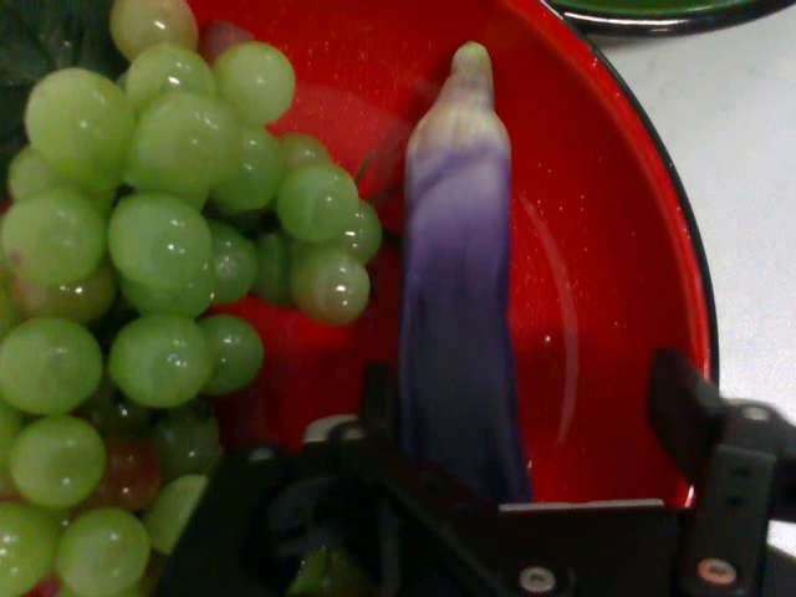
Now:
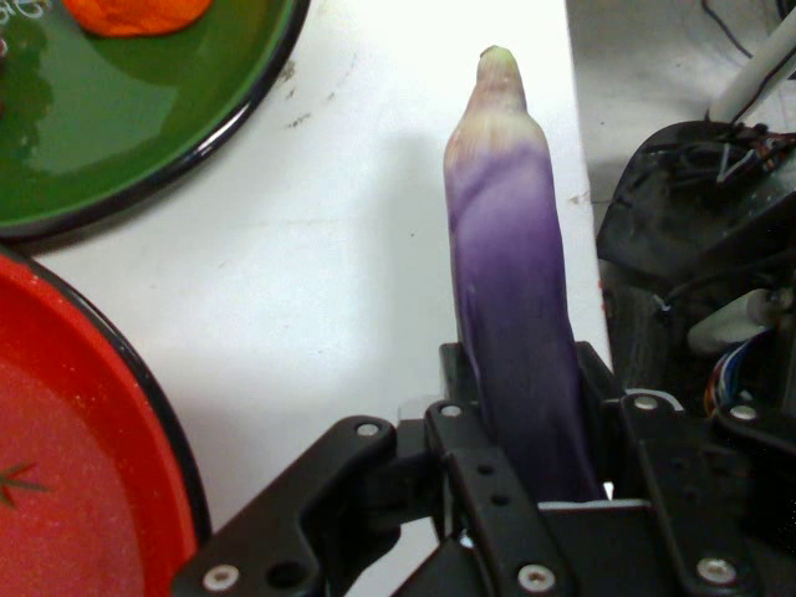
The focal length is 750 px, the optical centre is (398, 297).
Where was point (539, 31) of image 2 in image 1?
out of view
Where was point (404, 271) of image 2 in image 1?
out of view
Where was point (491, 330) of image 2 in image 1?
moved
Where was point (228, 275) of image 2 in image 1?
[718, 129]
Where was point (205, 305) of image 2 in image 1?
[688, 154]
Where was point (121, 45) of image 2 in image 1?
out of view
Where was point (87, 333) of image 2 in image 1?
[646, 152]
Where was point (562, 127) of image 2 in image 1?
out of view
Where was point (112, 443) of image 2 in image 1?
[586, 271]
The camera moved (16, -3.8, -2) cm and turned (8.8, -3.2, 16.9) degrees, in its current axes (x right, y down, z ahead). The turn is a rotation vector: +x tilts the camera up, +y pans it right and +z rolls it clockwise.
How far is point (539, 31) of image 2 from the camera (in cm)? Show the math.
Same point in image 1: out of view, so can't triangulate
Estimated depth ≈ 29.6 cm
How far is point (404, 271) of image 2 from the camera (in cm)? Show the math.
Same point in image 1: out of view, so can't triangulate
Estimated depth ≈ 26.5 cm
